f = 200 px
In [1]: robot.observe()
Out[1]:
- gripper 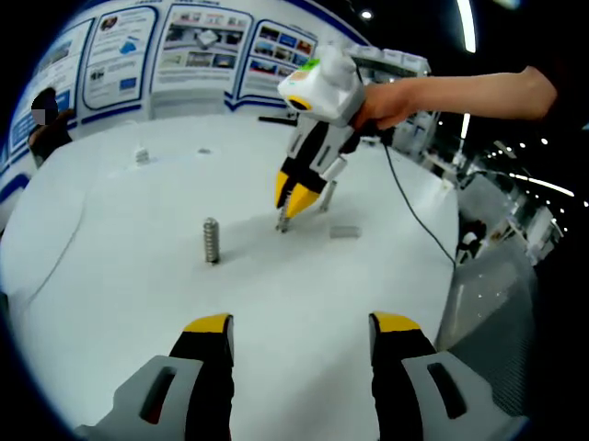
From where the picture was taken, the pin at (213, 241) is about 182 mm away.
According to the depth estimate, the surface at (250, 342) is 147 mm from the camera.
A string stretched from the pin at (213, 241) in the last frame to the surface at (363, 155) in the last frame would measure 825 mm.
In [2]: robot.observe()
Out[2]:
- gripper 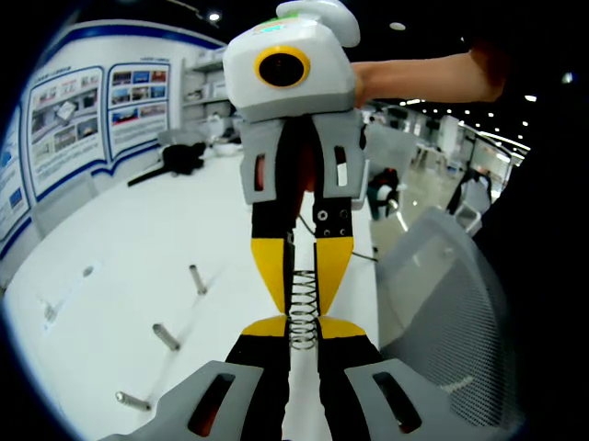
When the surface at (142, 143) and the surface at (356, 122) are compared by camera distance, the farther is the surface at (142, 143).
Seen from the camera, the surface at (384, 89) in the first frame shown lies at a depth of 175 mm.
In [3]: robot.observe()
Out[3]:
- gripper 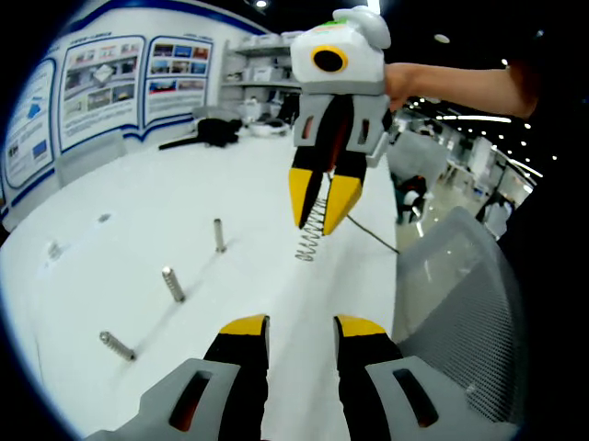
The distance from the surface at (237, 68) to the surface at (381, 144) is 3269 mm.
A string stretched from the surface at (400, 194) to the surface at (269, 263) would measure 910 mm.
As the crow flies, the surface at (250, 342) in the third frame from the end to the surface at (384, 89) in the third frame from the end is 306 mm.
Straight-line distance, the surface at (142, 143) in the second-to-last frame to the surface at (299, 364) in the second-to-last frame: 2573 mm.
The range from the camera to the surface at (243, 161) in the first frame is 434 mm.
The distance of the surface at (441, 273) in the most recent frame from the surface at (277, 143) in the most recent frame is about 929 mm.
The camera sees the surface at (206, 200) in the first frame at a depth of 286 mm.
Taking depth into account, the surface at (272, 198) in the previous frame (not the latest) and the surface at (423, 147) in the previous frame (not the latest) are 5467 mm apart.
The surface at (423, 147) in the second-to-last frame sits 4008 mm from the camera.
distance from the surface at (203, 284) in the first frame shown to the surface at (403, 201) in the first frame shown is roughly 555 mm
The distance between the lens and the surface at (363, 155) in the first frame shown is 828 mm.
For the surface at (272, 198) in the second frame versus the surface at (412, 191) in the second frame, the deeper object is the surface at (412, 191) in the second frame.
